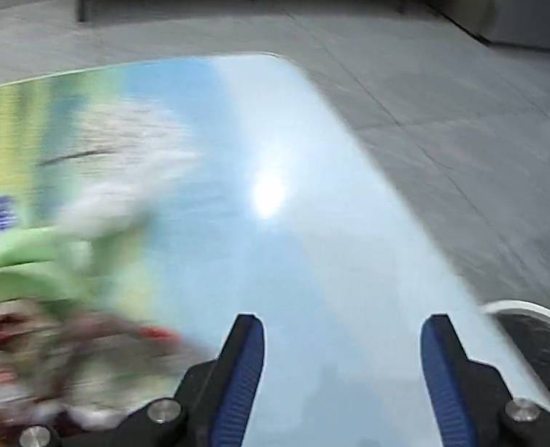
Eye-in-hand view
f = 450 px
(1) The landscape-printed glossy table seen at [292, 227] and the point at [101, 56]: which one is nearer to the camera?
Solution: landscape-printed glossy table seen at [292, 227]
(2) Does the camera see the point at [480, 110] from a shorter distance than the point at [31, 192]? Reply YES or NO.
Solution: NO.
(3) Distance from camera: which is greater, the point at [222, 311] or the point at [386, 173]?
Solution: point at [386, 173]
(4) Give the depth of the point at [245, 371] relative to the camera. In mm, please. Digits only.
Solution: 99
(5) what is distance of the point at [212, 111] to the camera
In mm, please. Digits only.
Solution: 378
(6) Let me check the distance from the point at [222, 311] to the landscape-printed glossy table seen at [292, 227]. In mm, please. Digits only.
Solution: 80
